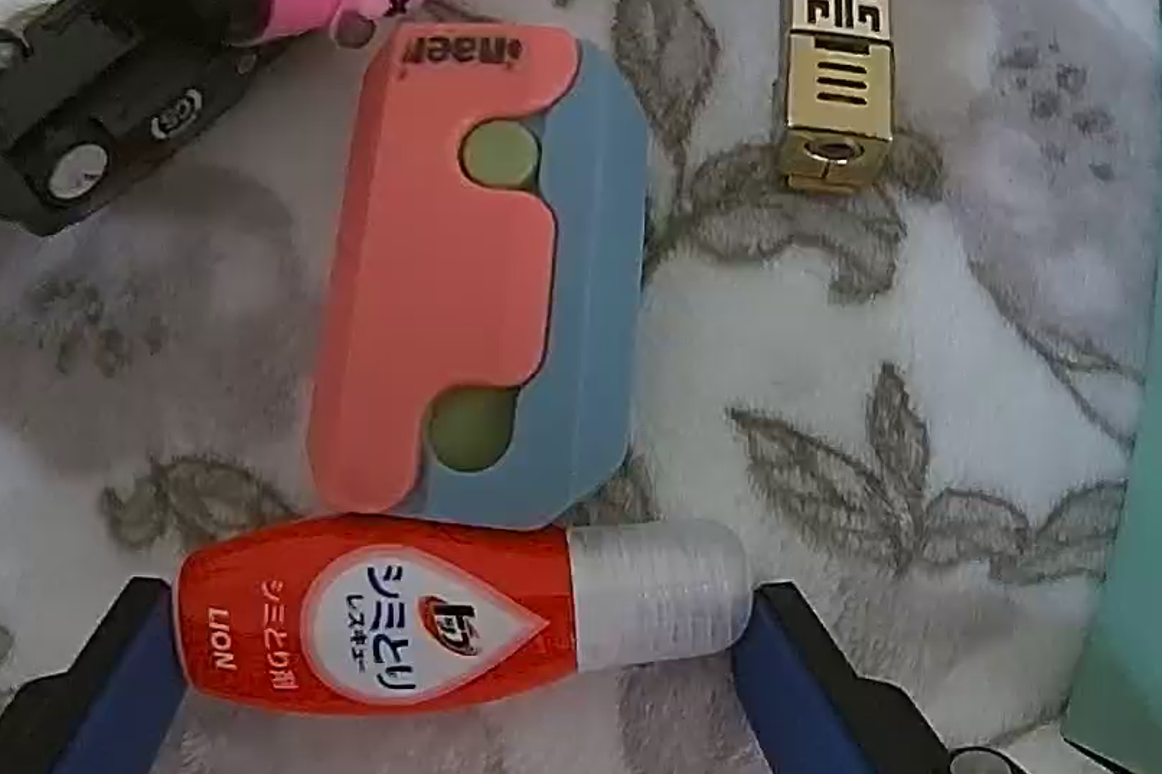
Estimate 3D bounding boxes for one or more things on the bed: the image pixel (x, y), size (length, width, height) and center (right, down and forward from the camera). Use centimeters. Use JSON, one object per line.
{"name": "orange and blue toy", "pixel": [476, 361], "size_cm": [6.9, 4.1, 2.0], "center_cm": [-1.2, -1.6, 12.4]}

